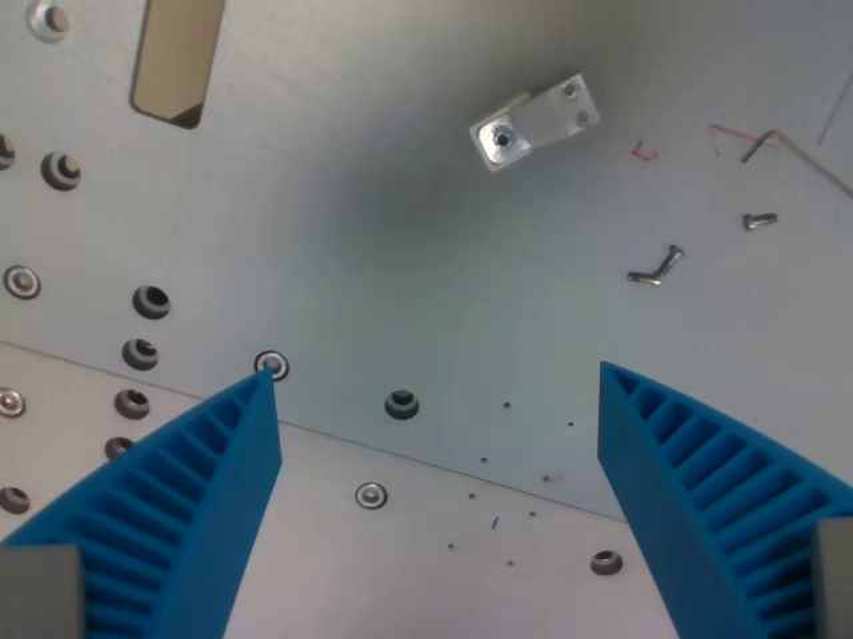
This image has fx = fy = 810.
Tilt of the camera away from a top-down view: 23°
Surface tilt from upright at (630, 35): 90°
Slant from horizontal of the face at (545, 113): 22°
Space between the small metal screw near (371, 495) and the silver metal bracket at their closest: 18 cm
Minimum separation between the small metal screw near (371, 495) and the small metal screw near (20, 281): 19 cm
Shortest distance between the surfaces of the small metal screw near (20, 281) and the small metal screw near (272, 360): 11 cm
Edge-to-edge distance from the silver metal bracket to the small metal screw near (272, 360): 14 cm
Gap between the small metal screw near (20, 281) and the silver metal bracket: 22 cm
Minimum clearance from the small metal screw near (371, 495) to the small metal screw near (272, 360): 8 cm
